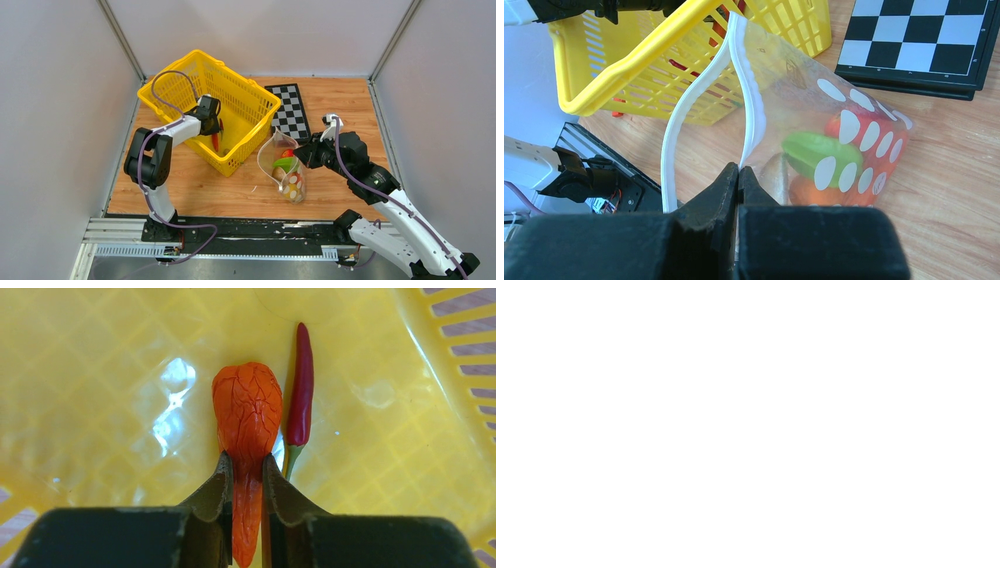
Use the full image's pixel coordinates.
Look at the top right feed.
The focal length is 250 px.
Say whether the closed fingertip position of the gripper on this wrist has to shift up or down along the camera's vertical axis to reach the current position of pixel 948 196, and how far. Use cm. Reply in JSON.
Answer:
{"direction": "down", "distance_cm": 4.9}

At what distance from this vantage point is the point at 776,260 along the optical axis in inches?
1.17

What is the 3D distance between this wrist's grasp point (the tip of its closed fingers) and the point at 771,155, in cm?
2.2

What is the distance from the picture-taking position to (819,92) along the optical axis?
0.197m

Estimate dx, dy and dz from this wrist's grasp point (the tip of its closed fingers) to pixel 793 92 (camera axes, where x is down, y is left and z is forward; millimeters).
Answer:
(-50, -36, 27)

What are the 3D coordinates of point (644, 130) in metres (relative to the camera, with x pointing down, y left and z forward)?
(-0.017, 0.236, 0.561)

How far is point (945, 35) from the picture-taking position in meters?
0.290

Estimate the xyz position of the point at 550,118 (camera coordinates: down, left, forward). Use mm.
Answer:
(-57, 555, 694)

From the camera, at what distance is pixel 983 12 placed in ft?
0.909

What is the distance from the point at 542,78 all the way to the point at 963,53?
0.861 metres

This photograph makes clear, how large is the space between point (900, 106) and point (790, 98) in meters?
0.234

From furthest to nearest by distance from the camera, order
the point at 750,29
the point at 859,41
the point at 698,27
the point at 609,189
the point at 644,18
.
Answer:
the point at 609,189 → the point at 644,18 → the point at 859,41 → the point at 698,27 → the point at 750,29

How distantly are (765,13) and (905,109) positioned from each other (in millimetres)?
220

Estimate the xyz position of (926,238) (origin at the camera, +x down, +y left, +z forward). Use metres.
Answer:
(0.117, -0.208, 0.291)

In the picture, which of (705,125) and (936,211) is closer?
(936,211)

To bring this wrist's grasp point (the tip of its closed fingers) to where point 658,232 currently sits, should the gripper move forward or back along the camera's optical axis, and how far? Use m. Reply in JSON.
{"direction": "back", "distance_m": 0.116}

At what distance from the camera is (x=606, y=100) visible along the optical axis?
0.261 m

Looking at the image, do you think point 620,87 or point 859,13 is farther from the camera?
point 859,13

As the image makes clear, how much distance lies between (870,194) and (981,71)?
0.583ft

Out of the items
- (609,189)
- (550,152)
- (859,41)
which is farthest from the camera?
(609,189)

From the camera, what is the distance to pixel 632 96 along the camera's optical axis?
0.292 metres

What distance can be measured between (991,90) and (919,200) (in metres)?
0.152

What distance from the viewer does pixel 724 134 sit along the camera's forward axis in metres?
0.454

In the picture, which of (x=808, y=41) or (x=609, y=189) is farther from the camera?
(x=609, y=189)

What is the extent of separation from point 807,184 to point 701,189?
1.005ft

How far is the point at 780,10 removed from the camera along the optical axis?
0.281m

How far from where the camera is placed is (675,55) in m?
0.247
